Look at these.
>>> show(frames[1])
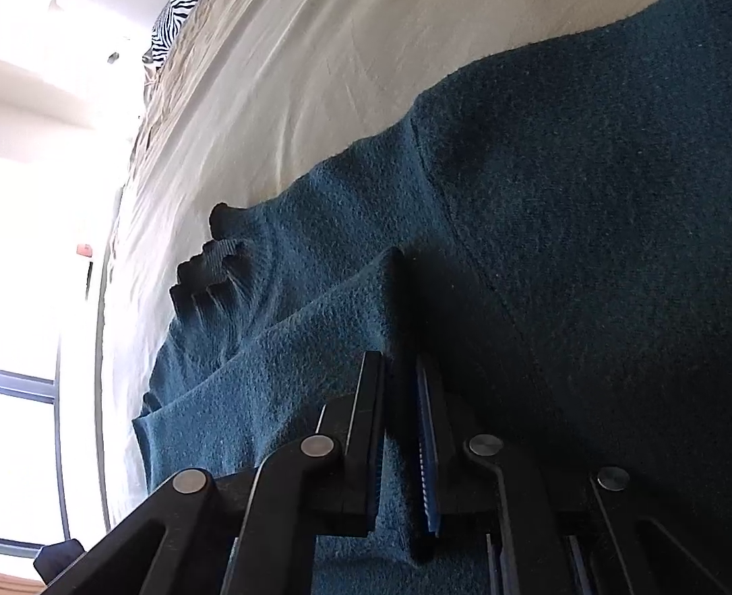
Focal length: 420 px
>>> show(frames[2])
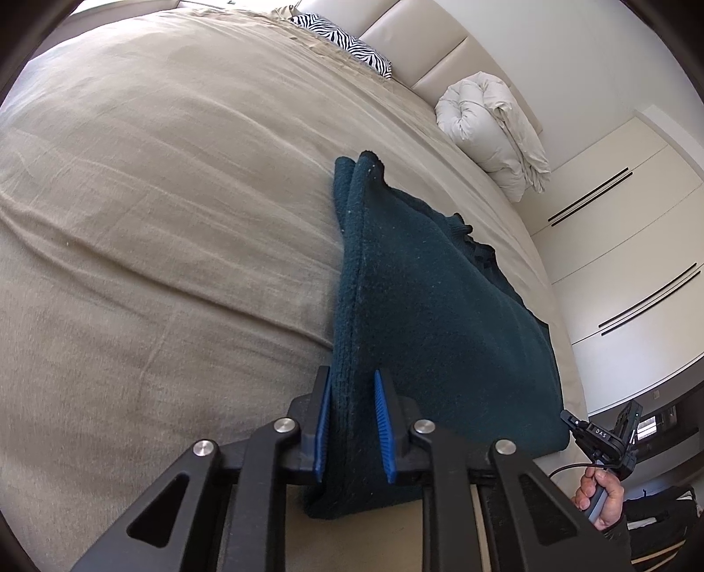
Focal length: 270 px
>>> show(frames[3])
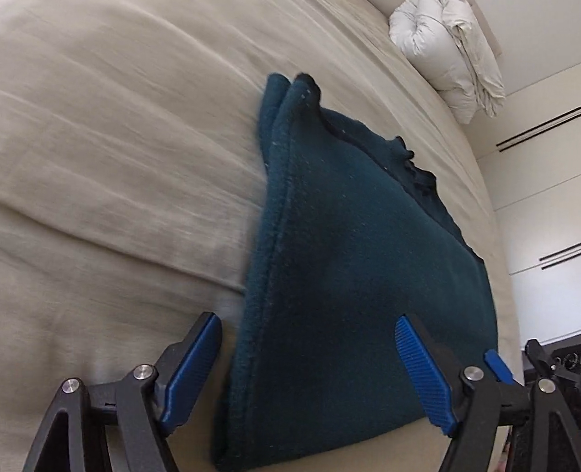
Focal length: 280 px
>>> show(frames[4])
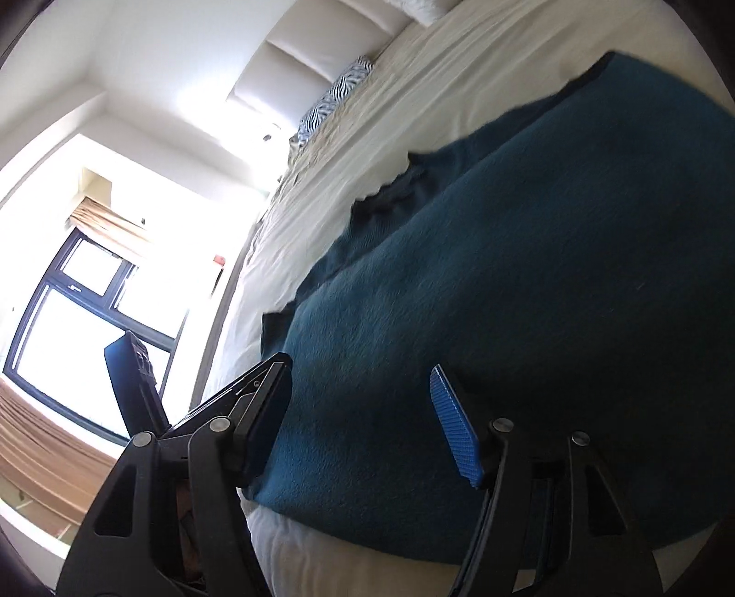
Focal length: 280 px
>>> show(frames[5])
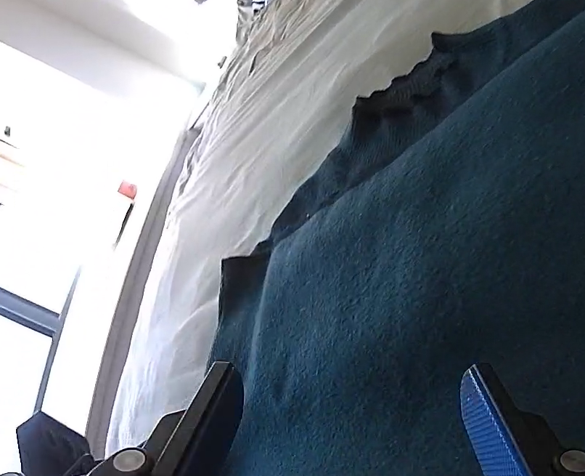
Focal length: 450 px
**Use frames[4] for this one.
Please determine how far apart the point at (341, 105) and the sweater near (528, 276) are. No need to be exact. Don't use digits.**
forty-nine inches

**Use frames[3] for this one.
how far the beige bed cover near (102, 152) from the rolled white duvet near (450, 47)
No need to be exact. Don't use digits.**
fifty-two inches

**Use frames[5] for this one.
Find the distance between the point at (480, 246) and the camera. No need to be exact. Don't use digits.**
seven inches

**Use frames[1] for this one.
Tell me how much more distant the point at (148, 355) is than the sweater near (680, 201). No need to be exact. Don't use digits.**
fourteen inches

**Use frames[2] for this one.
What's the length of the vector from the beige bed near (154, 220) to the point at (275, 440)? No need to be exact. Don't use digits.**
four inches

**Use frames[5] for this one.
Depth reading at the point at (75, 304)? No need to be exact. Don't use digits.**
ninety-seven inches

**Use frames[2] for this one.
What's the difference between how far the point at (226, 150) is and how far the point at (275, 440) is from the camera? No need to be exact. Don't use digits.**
three inches

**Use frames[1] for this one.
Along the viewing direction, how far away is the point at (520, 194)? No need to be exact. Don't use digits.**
four inches

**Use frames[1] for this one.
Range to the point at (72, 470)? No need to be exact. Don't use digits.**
sixty-nine inches

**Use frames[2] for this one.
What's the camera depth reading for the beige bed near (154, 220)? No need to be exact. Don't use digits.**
four inches

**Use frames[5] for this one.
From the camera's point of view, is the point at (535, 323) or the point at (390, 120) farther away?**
the point at (390, 120)

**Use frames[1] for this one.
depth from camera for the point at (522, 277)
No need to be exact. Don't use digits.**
four inches

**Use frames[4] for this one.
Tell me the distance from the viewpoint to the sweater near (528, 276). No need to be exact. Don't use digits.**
four inches

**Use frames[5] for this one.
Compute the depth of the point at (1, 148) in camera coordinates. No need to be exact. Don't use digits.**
ninety-six inches

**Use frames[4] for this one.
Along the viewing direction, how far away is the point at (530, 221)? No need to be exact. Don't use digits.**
five inches

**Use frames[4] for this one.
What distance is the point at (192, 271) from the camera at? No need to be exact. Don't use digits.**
ninety-eight inches

